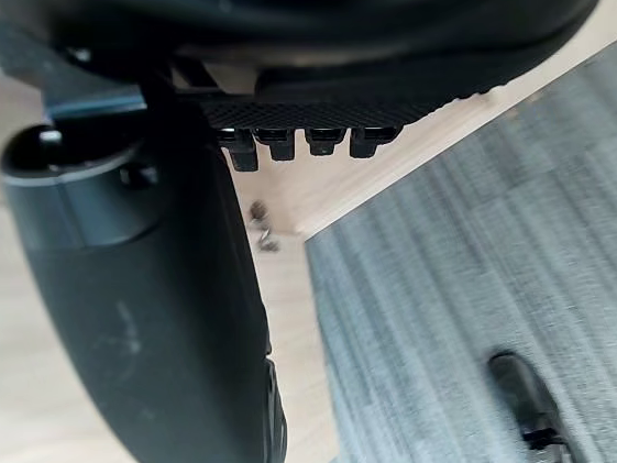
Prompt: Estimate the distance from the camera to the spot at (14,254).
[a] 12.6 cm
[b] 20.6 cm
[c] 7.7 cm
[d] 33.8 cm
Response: d

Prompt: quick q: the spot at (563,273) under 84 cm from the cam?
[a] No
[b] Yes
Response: b

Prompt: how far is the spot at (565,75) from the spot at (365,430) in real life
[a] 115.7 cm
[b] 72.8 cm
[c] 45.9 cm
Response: b

